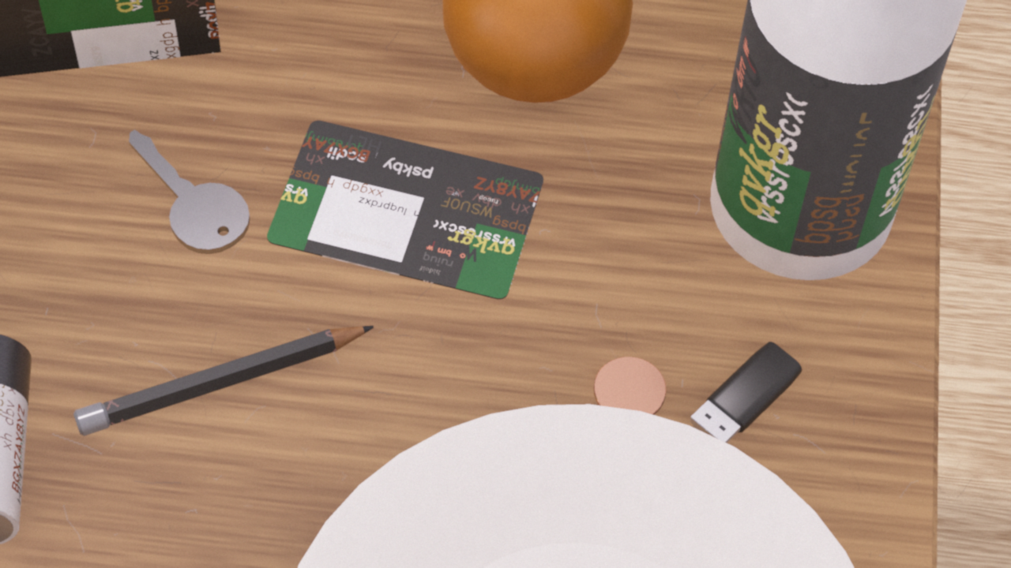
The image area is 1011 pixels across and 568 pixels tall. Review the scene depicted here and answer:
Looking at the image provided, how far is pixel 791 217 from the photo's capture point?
2.337 ft

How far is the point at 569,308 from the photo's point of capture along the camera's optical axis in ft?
2.409

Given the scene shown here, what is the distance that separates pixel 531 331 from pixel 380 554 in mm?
102

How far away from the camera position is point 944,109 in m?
1.784

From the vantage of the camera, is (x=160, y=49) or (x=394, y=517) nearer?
(x=394, y=517)

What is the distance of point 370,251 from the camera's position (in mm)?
743

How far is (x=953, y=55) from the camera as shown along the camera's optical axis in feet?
5.949

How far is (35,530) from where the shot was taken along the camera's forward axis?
686 millimetres

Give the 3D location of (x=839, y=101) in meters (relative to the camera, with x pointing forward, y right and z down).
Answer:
(0.655, 0.101, -0.055)

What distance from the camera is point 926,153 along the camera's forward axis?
772 millimetres

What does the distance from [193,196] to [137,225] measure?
2.2 centimetres

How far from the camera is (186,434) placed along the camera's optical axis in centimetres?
70.5

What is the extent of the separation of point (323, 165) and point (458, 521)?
150mm

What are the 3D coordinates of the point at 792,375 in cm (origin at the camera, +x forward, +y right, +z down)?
(71.5, 9.5, 3.0)

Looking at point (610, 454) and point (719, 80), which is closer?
point (610, 454)

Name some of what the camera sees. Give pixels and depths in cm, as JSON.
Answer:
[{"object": "coin", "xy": [630, 385], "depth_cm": 71.7}, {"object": "key", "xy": [197, 205], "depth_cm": 74.8}]

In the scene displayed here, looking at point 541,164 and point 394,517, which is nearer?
point 394,517

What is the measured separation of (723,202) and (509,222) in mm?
74
